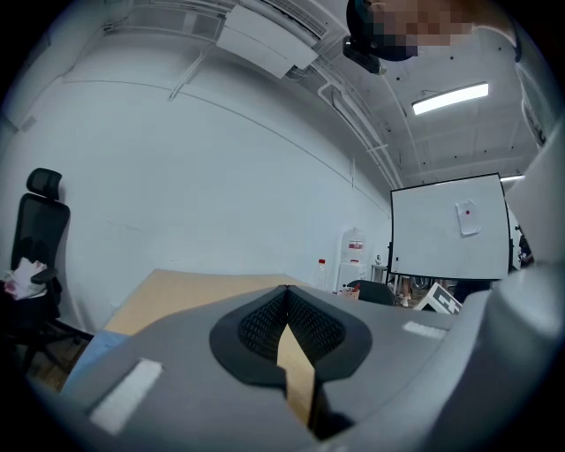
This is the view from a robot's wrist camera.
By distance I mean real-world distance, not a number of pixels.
How far does the spot at pixel column 276, row 116 sit from the spot at pixel column 394, row 270?
Answer: 1.97m
Along the viewing direction, how far away is the spot at pixel column 276, row 116?
Answer: 1.18m
How far from the camera would you say the spot at pixel column 350, row 231 is?
Answer: 1.70m
I'd like the distance from the camera to the spot at pixel column 378, row 192.
Answer: 2.83m
Tell me if the spot at pixel column 370, row 215 is beyond 6m from the camera. (yes/no)
Answer: no
depth check: the spot at pixel column 394, row 270 beyond the spot at pixel column 386, row 255? (yes/no)
Answer: no
distance from camera to the spot at pixel column 211, row 284?
Answer: 0.63m
